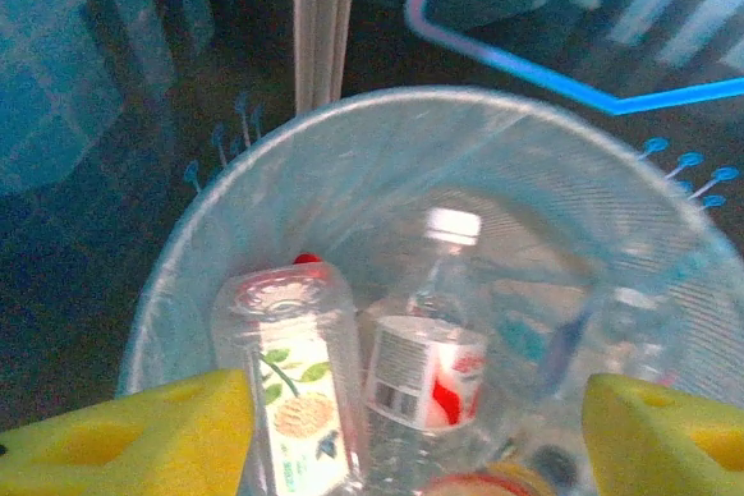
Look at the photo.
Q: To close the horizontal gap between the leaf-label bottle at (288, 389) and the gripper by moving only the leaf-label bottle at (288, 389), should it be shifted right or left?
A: right
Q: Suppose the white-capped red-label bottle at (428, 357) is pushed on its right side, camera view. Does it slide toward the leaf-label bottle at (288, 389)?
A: yes
